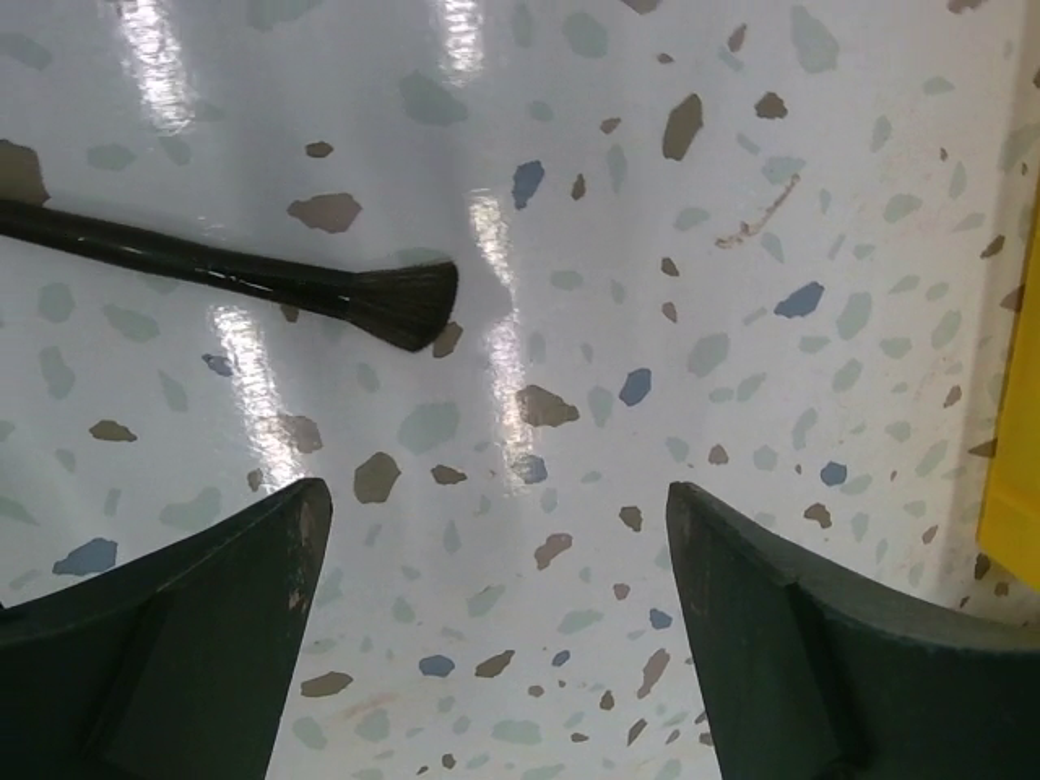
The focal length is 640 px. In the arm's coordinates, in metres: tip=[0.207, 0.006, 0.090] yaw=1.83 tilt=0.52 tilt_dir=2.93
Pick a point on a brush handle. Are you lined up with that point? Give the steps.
Brush handle: at (286, 283)
Going straight down, the gripper lands at: (444, 379)
Gap right in the picture: about -0.047 m
Gap up in the picture: about 0.037 m
Picture right, in the arm's axes = (cos(yaw), sin(yaw)) = (cos(1.83), sin(1.83)) = (-0.256, 0.967)
Picture up, in the arm's axes = (-sin(yaw), cos(yaw)) = (-0.967, -0.256)
Move = gap right * picture right + gap up * picture up = -0.047 * (-0.256, 0.967) + 0.037 * (-0.967, -0.256) = (-0.024, -0.055) m
Goal = tip + move = (0.207, 0.006) + (-0.024, -0.055) = (0.183, -0.049) m
Length of the move = sqrt((-0.024)^2 + (-0.055)^2) = 0.060 m
Lined up (within 0.02 m)? 0.060 >= 0.02, so no
